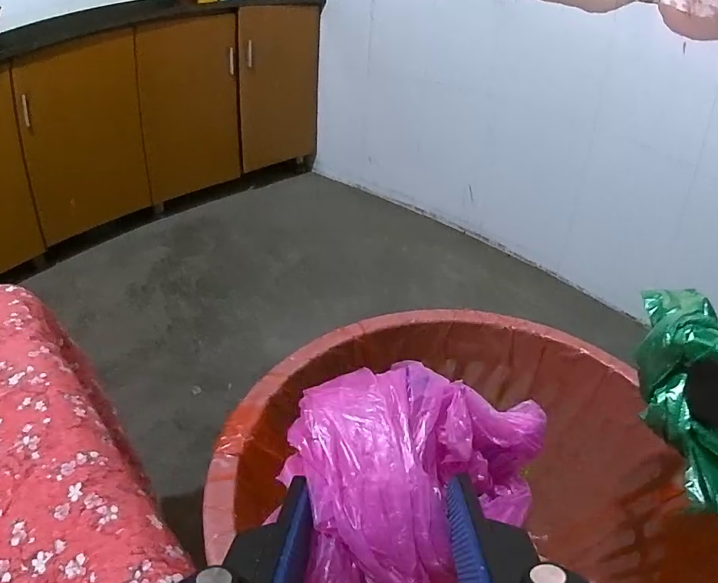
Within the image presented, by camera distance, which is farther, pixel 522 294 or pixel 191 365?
pixel 522 294

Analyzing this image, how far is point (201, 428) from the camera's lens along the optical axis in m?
0.84

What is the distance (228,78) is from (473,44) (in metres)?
0.84

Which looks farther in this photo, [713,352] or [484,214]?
[484,214]

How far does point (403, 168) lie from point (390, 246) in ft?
1.18

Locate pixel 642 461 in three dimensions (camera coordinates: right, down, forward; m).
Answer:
(0.185, 0.104, 0.253)

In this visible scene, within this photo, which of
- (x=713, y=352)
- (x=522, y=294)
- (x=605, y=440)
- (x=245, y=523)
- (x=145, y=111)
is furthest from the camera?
(x=145, y=111)

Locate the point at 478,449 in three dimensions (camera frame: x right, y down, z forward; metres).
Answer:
(0.032, 0.042, 0.118)

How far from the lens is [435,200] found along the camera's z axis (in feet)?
5.25

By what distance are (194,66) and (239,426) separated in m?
1.57

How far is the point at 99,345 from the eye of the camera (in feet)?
3.40

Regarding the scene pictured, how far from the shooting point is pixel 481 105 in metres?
1.32

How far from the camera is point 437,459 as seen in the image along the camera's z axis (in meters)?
0.11

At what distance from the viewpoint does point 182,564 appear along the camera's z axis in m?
0.17

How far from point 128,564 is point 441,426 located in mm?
144

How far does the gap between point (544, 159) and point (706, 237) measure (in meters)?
0.50

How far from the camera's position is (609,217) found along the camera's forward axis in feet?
3.75

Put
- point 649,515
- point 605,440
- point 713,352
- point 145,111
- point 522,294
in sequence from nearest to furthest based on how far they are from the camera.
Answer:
point 713,352, point 649,515, point 605,440, point 522,294, point 145,111

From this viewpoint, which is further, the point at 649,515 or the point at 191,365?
the point at 191,365

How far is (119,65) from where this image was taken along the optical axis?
49.01 inches

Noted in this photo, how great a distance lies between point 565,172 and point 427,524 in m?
1.29

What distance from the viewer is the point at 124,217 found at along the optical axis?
1.59 metres

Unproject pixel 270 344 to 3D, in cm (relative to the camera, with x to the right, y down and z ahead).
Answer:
(-20.0, 11.7, 105.2)
